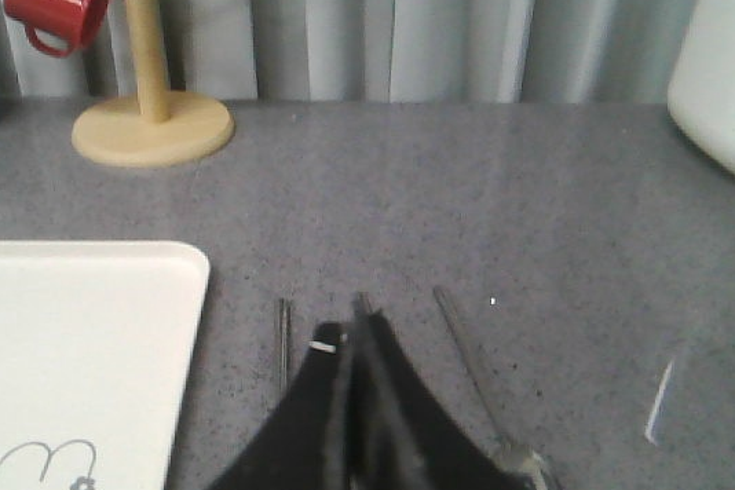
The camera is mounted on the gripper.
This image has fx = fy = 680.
claw tip to the tray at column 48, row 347 distance (metres): 0.346
